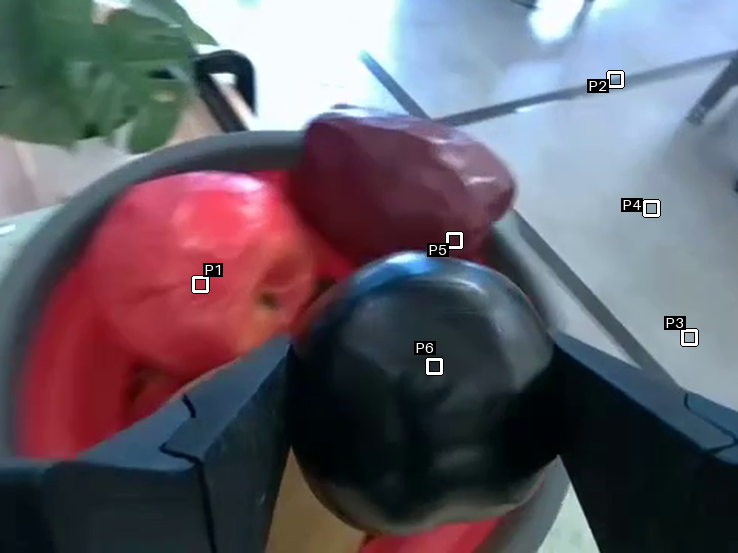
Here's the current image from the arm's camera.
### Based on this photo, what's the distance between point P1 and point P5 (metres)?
0.083

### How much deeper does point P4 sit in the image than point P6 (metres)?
1.957

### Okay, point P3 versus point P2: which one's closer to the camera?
point P3

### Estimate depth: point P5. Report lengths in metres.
0.169

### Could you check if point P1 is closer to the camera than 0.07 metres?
No

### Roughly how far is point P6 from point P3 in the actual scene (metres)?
1.912

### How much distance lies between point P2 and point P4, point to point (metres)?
0.987

